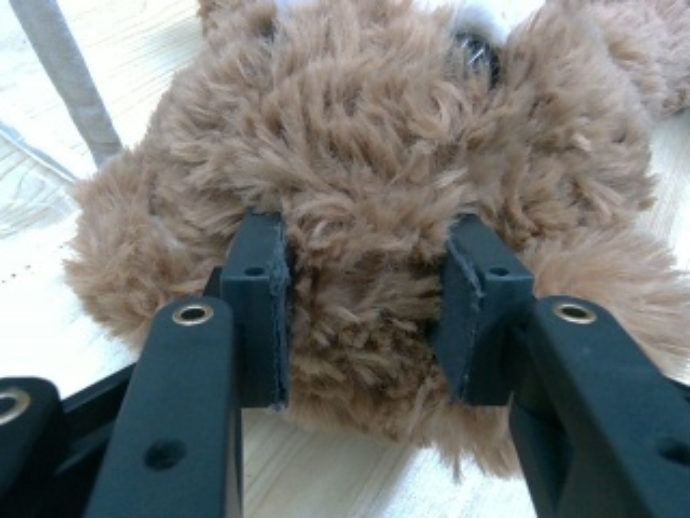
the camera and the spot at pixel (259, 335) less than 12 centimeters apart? yes
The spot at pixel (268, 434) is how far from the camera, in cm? The spot at pixel (268, 434) sits about 14.0 centimeters away.
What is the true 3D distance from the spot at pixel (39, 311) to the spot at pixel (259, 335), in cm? That's roughly 10.6 centimeters.
